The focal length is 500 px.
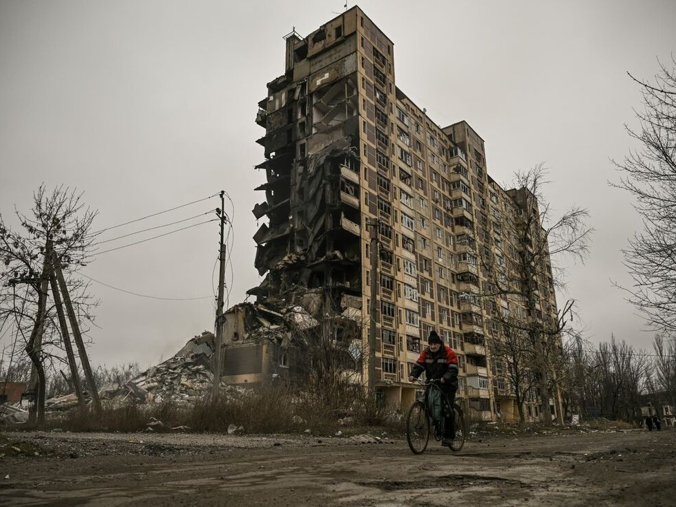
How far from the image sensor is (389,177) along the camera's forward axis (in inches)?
2161

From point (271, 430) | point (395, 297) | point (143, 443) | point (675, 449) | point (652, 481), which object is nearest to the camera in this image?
point (652, 481)

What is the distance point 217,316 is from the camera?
25674 millimetres

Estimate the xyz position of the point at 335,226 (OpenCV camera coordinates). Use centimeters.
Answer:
(-18, -264, 4926)

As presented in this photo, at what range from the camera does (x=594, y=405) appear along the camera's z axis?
78.7 m

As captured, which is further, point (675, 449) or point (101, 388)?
point (101, 388)

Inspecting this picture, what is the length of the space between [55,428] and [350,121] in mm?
41030

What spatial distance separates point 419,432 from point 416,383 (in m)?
40.1

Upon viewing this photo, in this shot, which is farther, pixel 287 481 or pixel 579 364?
pixel 579 364

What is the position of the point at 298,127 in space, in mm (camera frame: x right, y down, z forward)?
(-4406, -14192, 56194)

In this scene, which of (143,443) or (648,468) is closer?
(648,468)

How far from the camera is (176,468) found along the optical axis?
23.5 feet

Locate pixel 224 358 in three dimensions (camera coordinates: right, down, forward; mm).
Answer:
(-10523, 9734, 46321)

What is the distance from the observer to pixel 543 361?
2636 centimetres

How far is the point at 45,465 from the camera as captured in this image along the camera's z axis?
24.6 feet

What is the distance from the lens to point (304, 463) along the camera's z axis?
7.61 m

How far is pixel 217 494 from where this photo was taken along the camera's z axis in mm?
4909

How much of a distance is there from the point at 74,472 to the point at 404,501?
15.8 feet

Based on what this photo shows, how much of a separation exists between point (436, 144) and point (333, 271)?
28364 millimetres

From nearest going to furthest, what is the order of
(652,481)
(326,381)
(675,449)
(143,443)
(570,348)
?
(652,481)
(675,449)
(143,443)
(326,381)
(570,348)

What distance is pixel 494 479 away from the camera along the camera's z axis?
5.44 metres

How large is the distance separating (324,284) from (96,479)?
42.6 metres

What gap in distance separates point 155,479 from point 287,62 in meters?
61.4
